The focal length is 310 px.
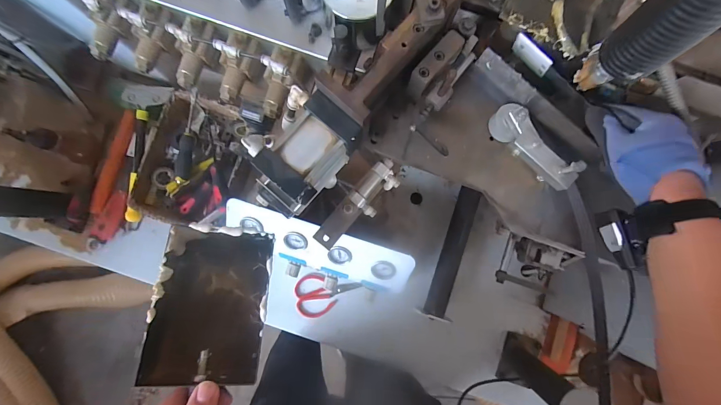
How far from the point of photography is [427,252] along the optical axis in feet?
2.538

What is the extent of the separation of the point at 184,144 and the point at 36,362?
4.497 ft

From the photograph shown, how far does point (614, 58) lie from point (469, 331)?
0.644 meters

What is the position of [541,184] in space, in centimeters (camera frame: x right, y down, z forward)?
(25.9, -2.6, 45.0)

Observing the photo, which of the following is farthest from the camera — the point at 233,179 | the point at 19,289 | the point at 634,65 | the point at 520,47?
the point at 19,289

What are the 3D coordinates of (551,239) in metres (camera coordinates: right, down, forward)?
(0.273, 0.052, 0.450)

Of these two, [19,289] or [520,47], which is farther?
[19,289]

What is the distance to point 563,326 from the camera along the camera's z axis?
73.1 cm

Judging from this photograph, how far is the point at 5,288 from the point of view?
1.239m

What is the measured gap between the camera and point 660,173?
31.7 centimetres

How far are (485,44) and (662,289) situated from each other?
38.7cm

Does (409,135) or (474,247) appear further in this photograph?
(474,247)

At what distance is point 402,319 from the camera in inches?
30.52

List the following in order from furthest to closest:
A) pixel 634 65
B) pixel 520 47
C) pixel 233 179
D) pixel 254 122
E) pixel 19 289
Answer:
pixel 19 289 → pixel 233 179 → pixel 254 122 → pixel 520 47 → pixel 634 65

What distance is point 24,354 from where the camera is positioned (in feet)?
4.147

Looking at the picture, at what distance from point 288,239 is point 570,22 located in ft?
1.741

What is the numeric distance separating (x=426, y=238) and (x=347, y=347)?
0.324 metres

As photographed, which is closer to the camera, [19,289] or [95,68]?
[95,68]

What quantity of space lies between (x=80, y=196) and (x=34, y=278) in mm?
914

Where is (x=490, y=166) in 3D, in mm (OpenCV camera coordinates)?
(191, -53, 459)

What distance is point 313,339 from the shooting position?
745mm

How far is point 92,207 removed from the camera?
74.1 cm

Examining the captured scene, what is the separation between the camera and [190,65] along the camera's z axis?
487 mm
